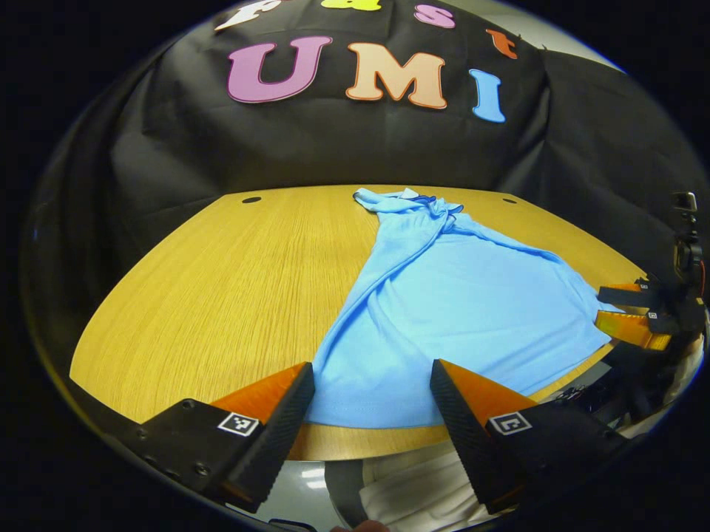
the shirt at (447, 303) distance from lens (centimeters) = 22.4
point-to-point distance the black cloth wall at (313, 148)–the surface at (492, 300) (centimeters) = 65.3
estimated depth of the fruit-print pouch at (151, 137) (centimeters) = fruit-print pouch not found
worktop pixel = (225, 273)
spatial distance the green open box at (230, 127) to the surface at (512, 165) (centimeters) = not in the image
